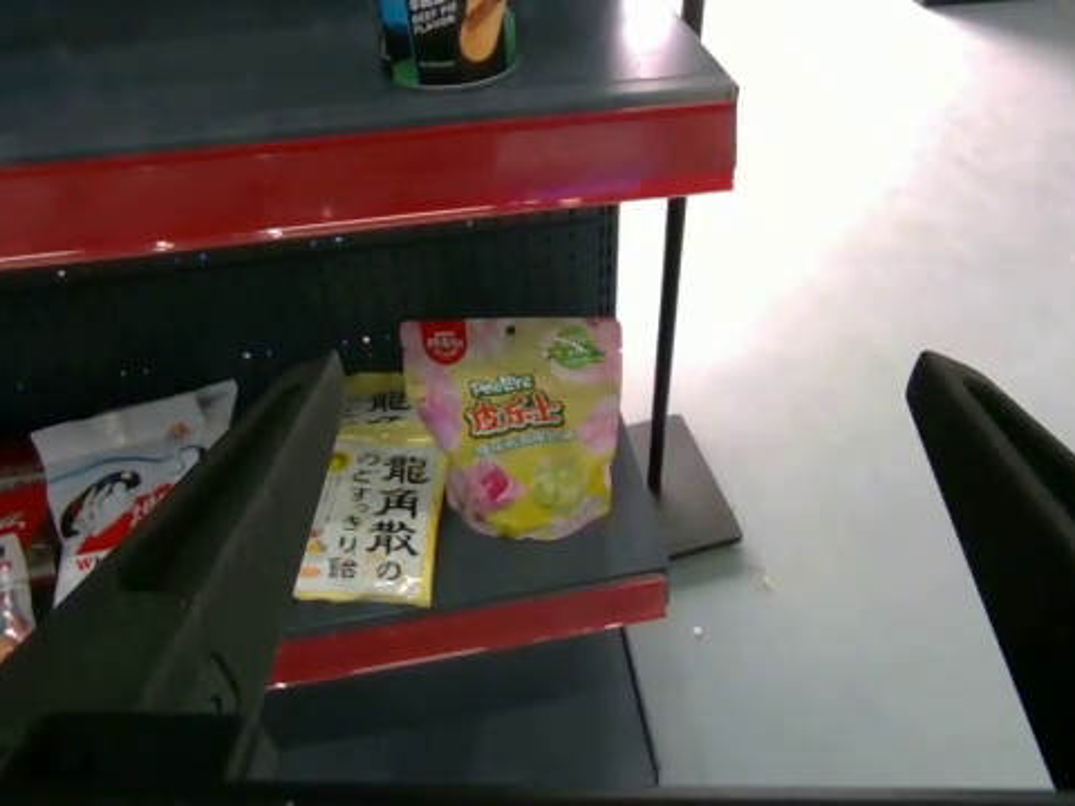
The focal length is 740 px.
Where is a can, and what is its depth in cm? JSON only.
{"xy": [446, 36], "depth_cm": 31.8}
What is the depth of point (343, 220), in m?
0.317
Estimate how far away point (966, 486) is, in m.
0.109
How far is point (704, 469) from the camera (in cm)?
134.2
